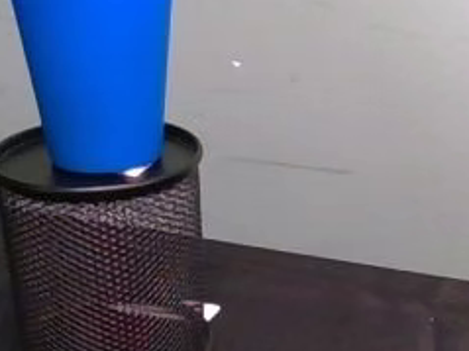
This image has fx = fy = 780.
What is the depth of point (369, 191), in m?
0.708
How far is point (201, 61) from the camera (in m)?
0.710
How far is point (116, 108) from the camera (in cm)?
27.8
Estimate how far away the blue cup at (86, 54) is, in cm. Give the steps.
Real size ~ 5.0 cm
Endpoints: (26, 54), (167, 54)
Size in pixels = 167 - 26 = 141 px
Depth = focal length * real size / size in pixels = 780 * 5.0 / 141 = 27.7 cm
